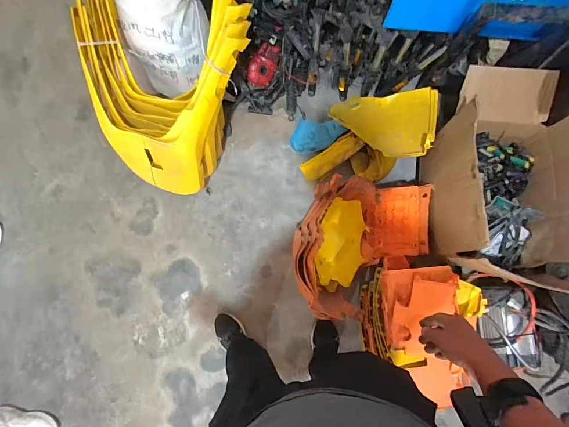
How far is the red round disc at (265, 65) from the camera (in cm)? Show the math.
Edges: (270, 43), (254, 87)
Physical size: about 19.8 cm
Size in the image = sqrt((270 - 254)^2 + (87 - 43)^2) = 47 px
Focal length: about 330 px
Distance from the camera = focal length * physical size / size in the image = 330 * 19.8 / 47 = 139.0 cm
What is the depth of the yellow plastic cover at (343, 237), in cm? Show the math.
Edges: (340, 197), (327, 289)
Physical size: about 31.6 cm
Size in the image = sqrt((340 - 327)^2 + (289 - 197)^2) = 93 px
Distance from the camera = focal length * physical size / size in the image = 330 * 31.6 / 93 = 112.1 cm
